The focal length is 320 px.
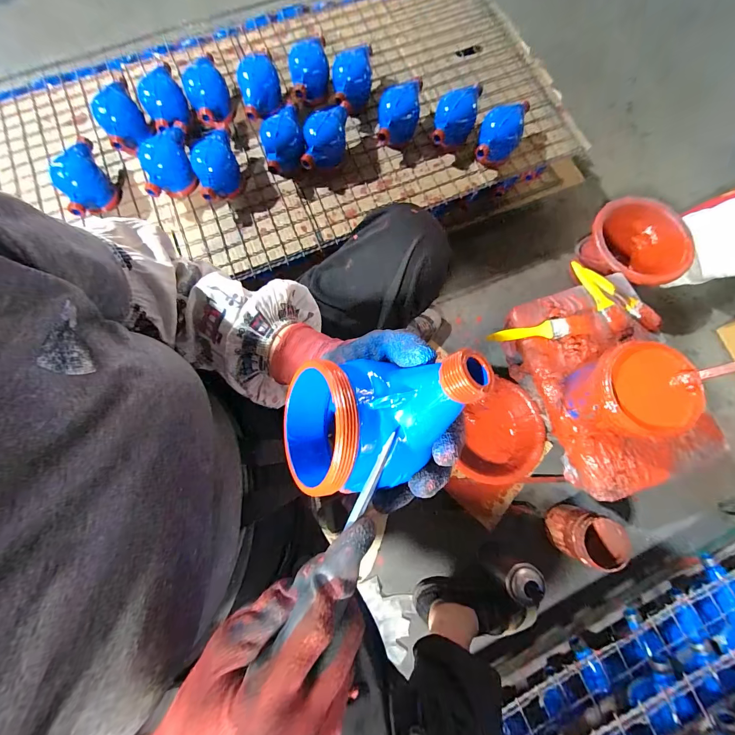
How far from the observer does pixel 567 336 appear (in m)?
0.611

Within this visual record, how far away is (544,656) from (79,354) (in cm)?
80.7

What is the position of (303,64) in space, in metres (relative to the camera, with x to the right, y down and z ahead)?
(-0.128, -0.607, 0.647)

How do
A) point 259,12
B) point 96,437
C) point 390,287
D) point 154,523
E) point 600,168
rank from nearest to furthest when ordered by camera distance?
point 96,437, point 154,523, point 390,287, point 259,12, point 600,168

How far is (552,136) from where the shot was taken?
2.371 ft

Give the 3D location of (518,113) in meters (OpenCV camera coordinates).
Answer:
(0.301, -0.504, 0.642)

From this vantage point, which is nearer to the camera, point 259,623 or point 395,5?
point 259,623

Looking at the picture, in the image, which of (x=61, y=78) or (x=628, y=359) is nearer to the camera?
(x=628, y=359)

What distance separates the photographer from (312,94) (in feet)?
2.250

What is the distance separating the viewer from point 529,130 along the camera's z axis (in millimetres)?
722

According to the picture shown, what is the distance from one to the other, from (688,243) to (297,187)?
876 millimetres

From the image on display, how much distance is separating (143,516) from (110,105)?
79.7 cm

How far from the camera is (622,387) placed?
49.9cm

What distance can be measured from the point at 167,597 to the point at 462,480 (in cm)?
63.6

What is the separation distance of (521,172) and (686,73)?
0.983 m

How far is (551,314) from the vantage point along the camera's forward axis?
63.3 centimetres

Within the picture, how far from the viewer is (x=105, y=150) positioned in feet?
2.306

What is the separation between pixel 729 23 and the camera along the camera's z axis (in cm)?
105.8

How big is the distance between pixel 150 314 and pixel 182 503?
0.513 ft

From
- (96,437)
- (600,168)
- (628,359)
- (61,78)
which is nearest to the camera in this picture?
(96,437)

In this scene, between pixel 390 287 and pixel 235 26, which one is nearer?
pixel 390 287

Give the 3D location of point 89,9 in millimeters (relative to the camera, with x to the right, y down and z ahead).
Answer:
(-895, -1151, 1040)

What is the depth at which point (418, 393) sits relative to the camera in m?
0.166
